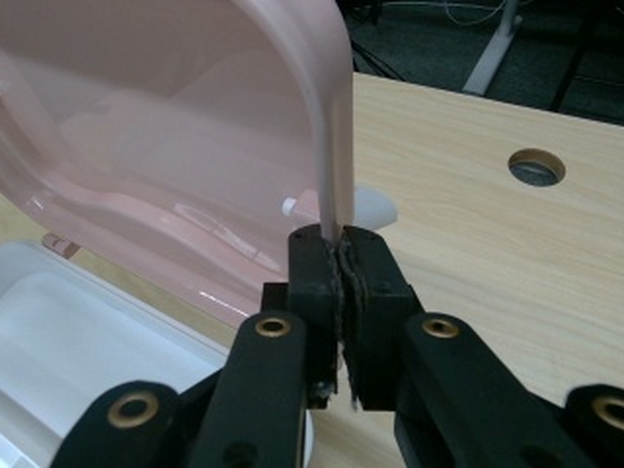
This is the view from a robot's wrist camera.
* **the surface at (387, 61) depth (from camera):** 1.614 m
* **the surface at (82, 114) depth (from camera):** 0.189 m
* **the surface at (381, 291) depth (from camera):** 0.076 m
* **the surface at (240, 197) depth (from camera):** 0.173 m
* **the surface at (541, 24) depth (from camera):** 1.620 m
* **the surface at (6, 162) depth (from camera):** 0.215 m
